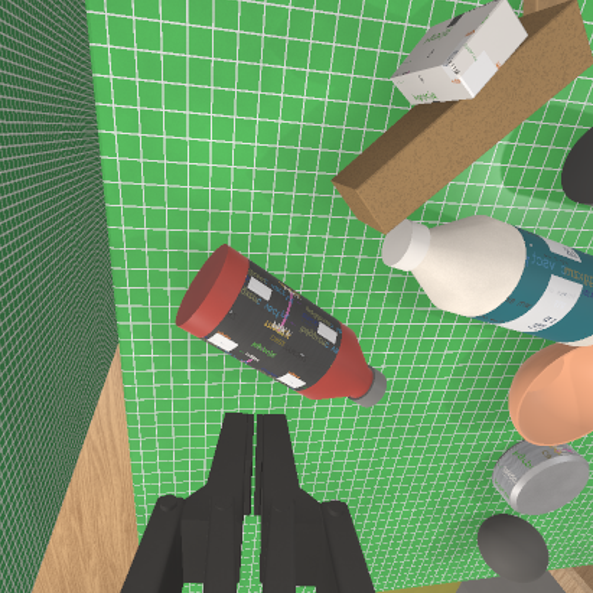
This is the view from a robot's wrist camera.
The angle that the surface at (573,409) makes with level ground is 52°.
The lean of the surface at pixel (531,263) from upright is 61°.
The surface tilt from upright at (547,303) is 84°.
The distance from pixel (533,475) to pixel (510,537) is 3 inches.
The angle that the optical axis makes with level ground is 63°.
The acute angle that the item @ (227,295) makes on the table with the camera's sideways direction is 39°.
